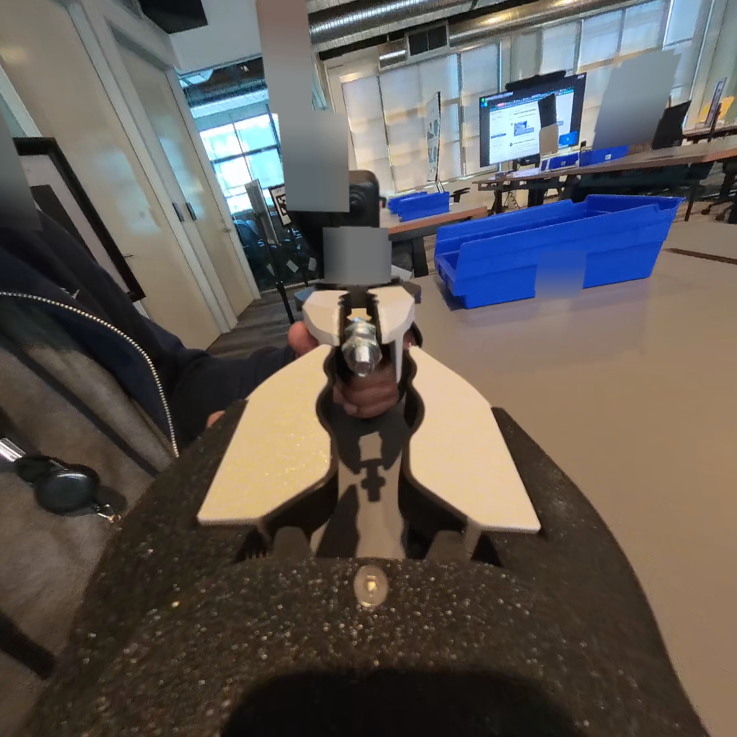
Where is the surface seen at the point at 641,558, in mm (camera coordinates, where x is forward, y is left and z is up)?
(160, -141, -99)

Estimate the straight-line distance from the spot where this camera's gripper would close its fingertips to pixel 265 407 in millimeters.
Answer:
65

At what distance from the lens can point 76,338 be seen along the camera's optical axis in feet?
0.861

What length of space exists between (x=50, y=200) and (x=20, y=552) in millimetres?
680

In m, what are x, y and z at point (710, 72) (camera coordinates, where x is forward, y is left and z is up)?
(4.675, -5.168, 4.477)

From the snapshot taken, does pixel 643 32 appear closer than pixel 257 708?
No

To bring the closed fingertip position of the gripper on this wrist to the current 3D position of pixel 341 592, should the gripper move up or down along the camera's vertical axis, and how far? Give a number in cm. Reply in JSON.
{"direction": "down", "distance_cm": 4.4}

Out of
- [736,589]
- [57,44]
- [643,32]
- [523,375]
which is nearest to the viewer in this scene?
[736,589]

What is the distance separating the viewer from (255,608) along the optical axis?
4.7 cm

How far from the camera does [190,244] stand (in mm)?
2789

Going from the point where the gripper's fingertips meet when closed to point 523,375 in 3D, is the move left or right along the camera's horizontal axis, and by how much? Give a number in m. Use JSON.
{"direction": "right", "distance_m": 0.156}

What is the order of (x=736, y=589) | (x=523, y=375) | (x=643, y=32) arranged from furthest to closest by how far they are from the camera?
(x=643, y=32)
(x=523, y=375)
(x=736, y=589)

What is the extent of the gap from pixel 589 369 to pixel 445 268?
0.962ft

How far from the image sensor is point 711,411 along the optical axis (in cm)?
23.0

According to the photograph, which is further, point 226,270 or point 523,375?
point 226,270

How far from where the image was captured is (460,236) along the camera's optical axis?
0.610 metres

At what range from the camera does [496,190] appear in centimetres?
409.3

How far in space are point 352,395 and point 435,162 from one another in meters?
2.207

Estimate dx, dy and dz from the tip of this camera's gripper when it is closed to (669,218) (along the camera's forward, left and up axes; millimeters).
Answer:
(259, -391, 188)

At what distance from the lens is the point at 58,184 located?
1.898ft

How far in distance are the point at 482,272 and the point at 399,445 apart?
0.308m

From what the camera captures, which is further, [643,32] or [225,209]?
[643,32]

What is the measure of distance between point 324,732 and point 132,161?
3380 mm

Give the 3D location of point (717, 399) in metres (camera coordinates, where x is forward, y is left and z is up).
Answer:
(0.238, -0.269, -0.023)

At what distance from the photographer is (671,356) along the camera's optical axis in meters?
0.291

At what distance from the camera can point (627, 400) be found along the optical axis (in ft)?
0.838

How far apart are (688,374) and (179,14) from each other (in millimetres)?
4734
